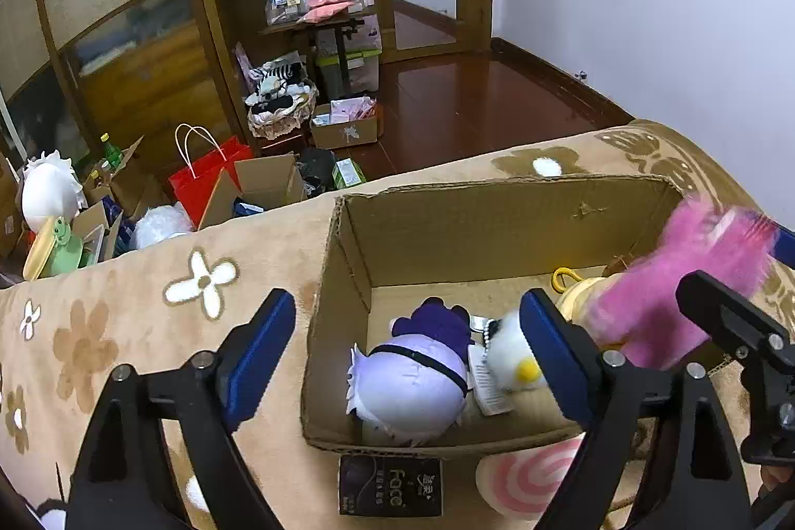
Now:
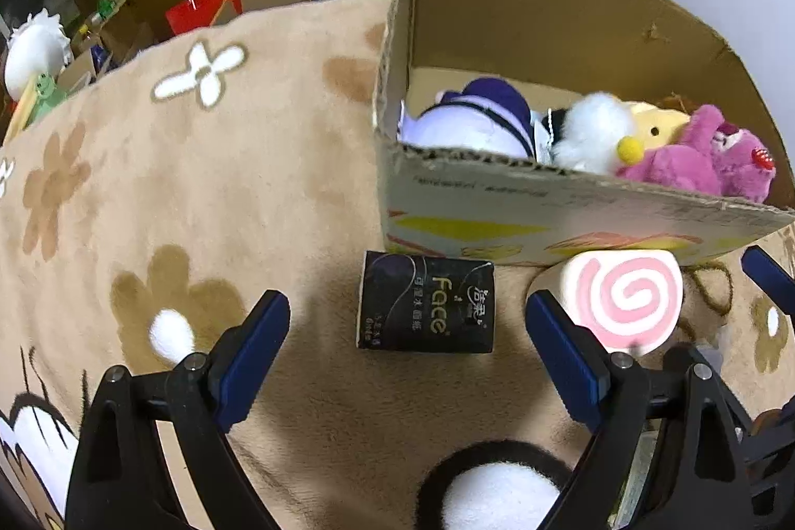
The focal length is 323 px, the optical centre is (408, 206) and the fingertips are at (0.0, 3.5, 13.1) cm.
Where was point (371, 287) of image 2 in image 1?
[344, 480]
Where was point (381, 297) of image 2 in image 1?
[350, 488]
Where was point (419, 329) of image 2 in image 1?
[382, 504]
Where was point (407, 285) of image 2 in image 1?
[370, 477]
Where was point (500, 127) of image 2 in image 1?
[426, 368]
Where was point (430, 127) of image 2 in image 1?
[370, 375]
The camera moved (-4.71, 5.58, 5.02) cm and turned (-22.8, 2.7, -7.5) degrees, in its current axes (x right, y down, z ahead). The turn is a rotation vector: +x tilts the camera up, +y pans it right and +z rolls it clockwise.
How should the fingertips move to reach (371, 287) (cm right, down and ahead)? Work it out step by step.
Match in image 1: (344, 480)
Lens distortion: too large to triangulate
Estimated depth ≈ 14.2 cm
Right of the camera ≈ -1.7 cm
Down from the camera ≈ 3.7 cm
From the fingertips = (right, down, depth) - fingertips = (-1.7, 3.7, 14.2) - (0.0, 3.5, 13.1) = (-1.7, 0.2, 1.1) cm
Between the fingers? maybe
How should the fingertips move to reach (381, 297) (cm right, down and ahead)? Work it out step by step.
Match in image 1: (350, 488)
Lens distortion: too large to triangulate
Estimated depth ≈ 14.0 cm
Right of the camera ≈ -1.2 cm
Down from the camera ≈ 4.1 cm
From the fingertips = (right, down, depth) - fingertips = (-1.2, 4.1, 14.0) - (0.0, 3.5, 13.1) = (-1.2, 0.6, 0.9) cm
Between the fingers? maybe
